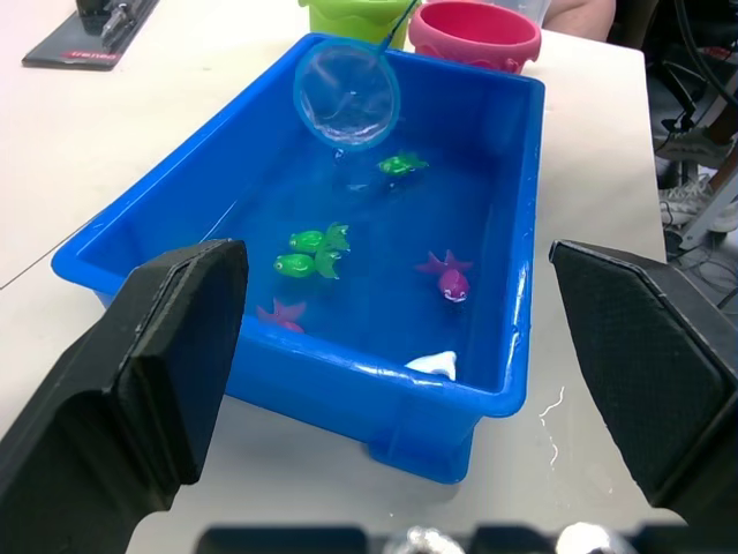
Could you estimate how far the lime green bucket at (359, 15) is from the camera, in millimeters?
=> 366 mm
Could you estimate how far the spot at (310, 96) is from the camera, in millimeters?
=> 299 mm
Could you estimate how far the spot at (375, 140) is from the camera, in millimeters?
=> 298 mm
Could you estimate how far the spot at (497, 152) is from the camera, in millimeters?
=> 345 mm
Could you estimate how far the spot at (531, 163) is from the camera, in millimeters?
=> 247 mm
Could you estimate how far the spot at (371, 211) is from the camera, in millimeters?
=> 302 mm
